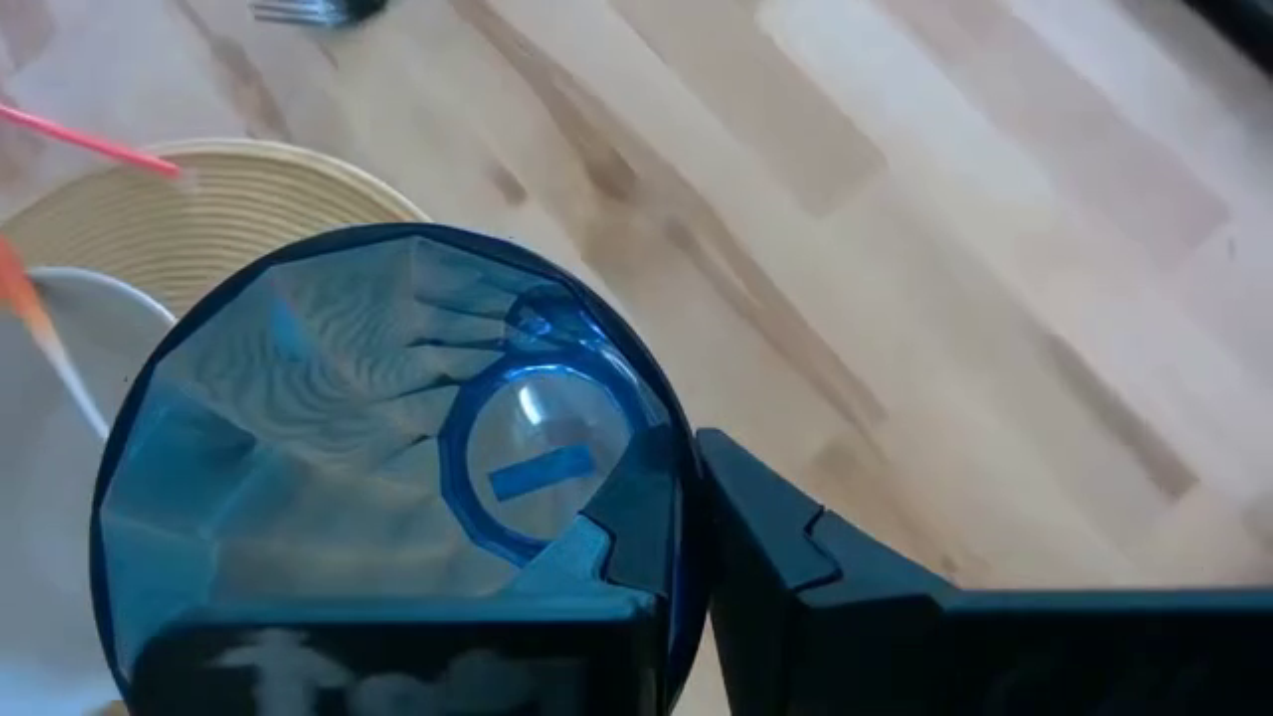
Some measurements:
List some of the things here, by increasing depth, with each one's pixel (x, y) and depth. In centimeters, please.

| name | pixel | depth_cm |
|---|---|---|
| white bowl | [52, 663] | 25.7 |
| beige woven round placemat | [235, 201] | 31.5 |
| pink straw | [166, 168] | 31.6 |

